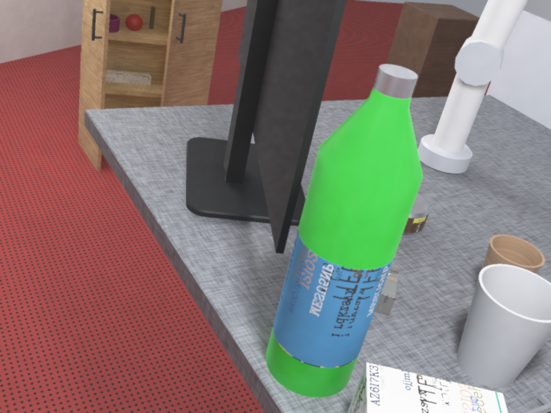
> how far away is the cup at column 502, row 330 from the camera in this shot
24 in
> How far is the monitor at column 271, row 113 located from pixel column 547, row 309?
15 in
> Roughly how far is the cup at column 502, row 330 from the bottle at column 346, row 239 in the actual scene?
9 in
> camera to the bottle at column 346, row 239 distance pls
20 in
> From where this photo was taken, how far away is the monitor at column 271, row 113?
29 in
